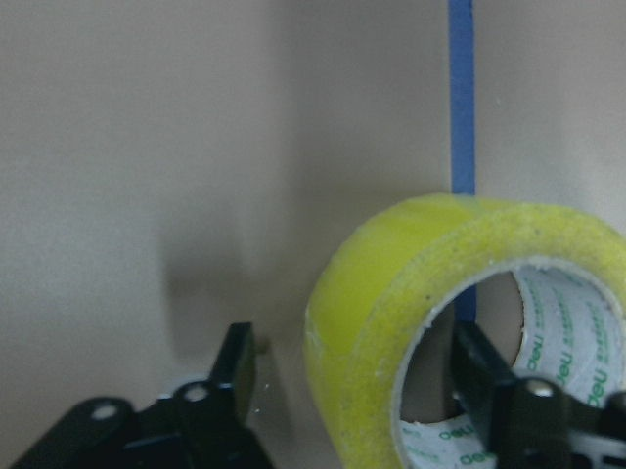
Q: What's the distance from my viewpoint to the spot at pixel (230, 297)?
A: about 6.1 inches
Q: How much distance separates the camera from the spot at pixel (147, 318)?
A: about 5.9 inches
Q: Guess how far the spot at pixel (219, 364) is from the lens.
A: about 4.7 inches
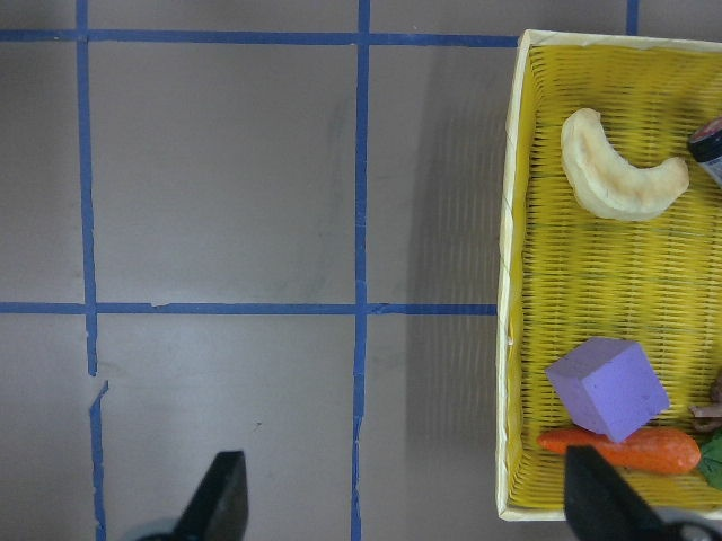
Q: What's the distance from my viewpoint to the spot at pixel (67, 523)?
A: about 19.4 inches
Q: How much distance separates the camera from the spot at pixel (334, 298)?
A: about 18.8 inches
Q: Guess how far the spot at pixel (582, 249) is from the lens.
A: about 18.5 inches
